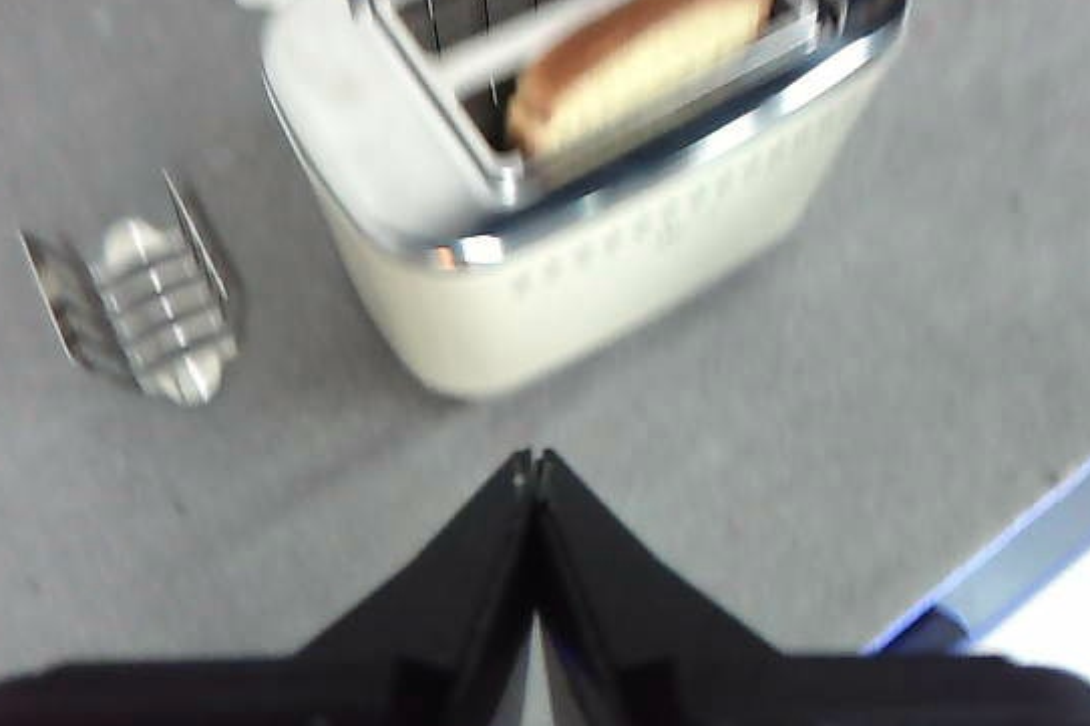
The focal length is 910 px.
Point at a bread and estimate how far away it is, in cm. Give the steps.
Location: (660, 41)
Endpoints: (613, 11), (661, 97)
Span in the image = √((661 - 613)² + (97 - 11)²) = 98 px
Actual span ≈ 3.7 cm
Distance from the camera = focal length · actual span / span in the image = 910 · 3.7 / 98 = 34.4 cm
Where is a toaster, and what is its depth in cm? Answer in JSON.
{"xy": [499, 264], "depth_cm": 31.8}
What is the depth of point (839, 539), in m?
0.450
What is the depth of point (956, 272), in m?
0.510
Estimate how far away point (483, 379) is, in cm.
44.0
